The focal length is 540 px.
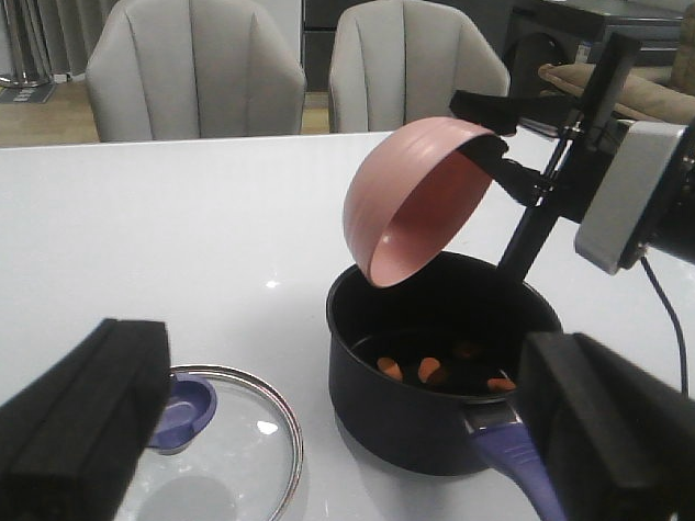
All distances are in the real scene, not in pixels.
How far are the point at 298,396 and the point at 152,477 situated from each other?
117 millimetres

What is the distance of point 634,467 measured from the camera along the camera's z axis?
75 millimetres

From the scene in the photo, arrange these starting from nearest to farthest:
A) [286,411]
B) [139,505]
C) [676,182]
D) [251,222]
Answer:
[676,182] < [139,505] < [286,411] < [251,222]

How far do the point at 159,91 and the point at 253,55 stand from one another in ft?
0.735

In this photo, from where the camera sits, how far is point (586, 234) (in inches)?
10.28

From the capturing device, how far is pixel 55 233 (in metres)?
0.613

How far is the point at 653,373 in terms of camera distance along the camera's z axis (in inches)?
18.55

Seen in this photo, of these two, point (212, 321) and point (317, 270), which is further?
point (317, 270)

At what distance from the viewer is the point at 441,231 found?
41.4 cm

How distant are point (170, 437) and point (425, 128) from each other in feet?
0.801

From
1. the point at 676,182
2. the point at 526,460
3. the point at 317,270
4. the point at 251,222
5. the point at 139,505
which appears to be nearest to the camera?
the point at 676,182

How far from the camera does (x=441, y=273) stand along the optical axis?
17.75 inches

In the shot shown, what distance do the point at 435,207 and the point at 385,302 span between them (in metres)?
0.104

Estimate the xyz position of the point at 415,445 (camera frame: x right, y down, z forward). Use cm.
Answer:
(4.5, 12.2, 36.2)

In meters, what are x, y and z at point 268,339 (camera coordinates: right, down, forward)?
(-0.071, 0.070, 0.485)

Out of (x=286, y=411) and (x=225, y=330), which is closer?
(x=286, y=411)

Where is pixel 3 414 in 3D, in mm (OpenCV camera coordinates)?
(-44, 20, 71)

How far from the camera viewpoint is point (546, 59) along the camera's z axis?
198.1 cm

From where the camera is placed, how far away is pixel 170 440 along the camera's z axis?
334 mm

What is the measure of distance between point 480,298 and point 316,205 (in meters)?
0.318

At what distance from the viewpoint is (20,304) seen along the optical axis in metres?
0.510

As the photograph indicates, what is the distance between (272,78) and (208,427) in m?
0.970

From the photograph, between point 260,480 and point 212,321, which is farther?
point 212,321
